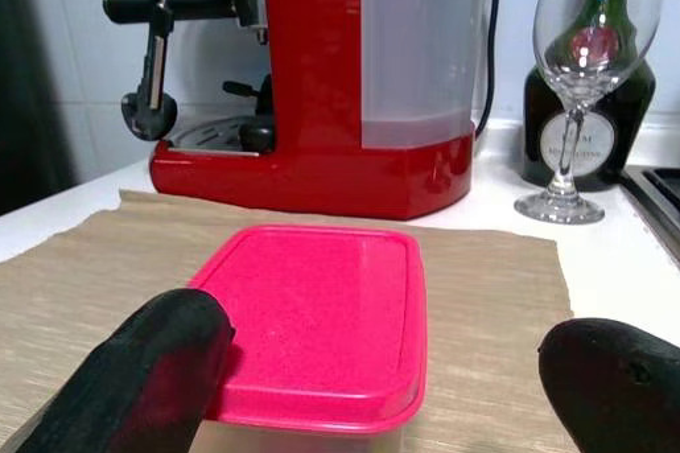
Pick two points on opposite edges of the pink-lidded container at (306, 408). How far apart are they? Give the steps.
True size ≈ 4.0 cm
Opposite edges: (218, 402), (412, 416)
Size in pixels = √((412 − 218)² + (416 − 402)²) = 195 px
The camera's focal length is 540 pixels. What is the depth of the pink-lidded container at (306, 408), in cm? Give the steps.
Depth = focal length × true size / size in pixels = 540 × 4.0 / 195 = 11.1 cm
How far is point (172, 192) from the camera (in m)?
0.432
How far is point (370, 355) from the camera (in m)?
0.118
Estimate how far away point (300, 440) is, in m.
0.112
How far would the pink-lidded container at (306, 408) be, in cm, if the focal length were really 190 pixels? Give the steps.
Depth = focal length × true size / size in pixels = 190 × 4.0 / 195 = 3.9 cm
